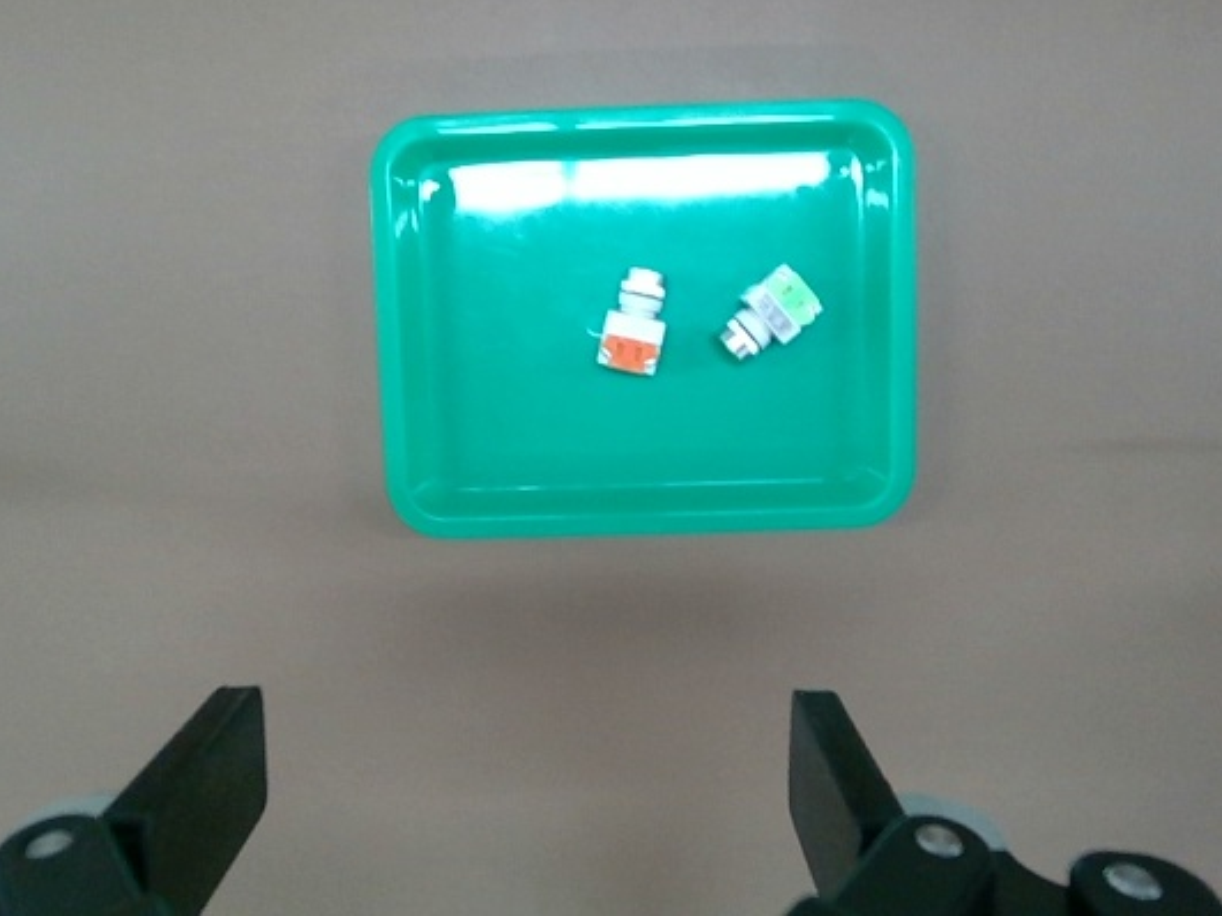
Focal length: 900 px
The width of the green tray is 33 cm.
